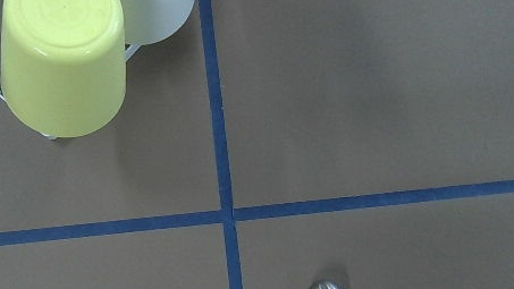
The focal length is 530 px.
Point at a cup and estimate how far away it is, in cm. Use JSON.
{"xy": [62, 36], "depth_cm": 25.1}
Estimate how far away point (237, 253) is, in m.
0.40
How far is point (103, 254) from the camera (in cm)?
39.9
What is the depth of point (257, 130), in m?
0.41
